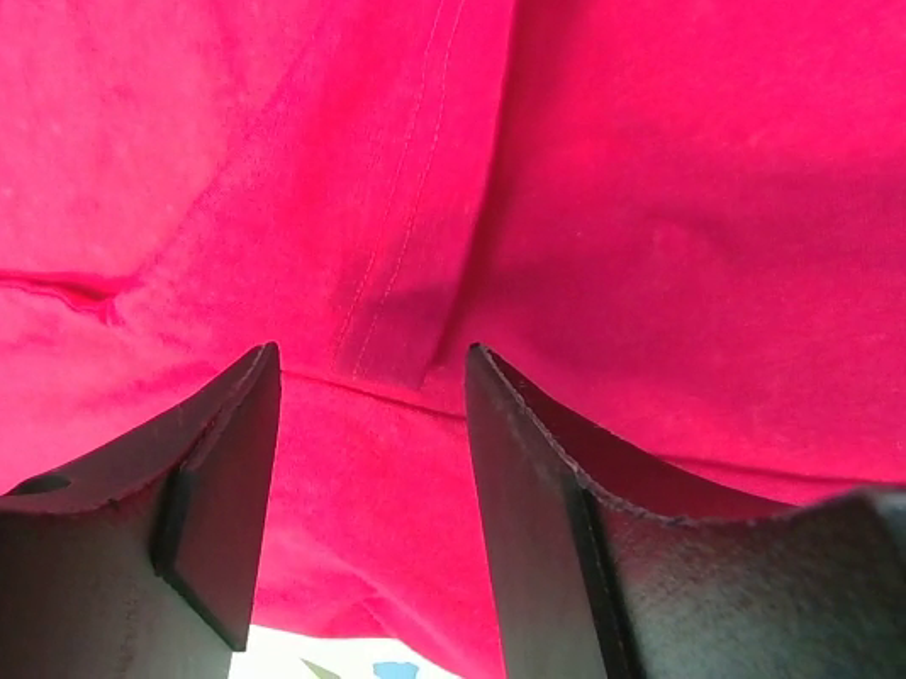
forward end effector travel left to the red cloth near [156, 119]:
6 cm
sideways alignment to the red cloth:
left 6 cm
